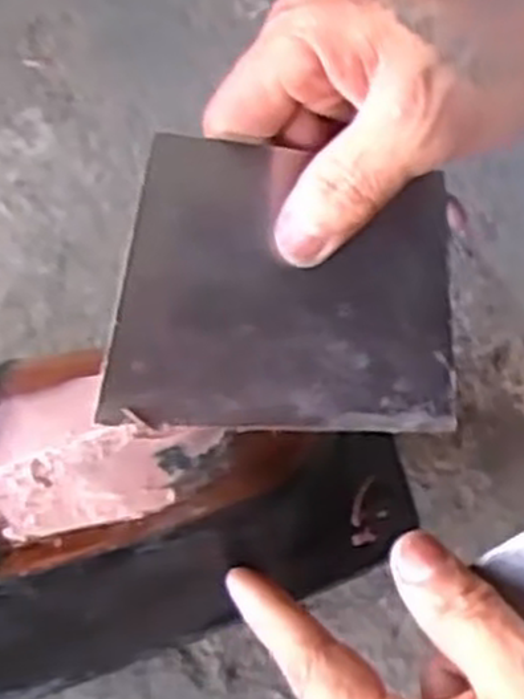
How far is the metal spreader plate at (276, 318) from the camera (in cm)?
33.8
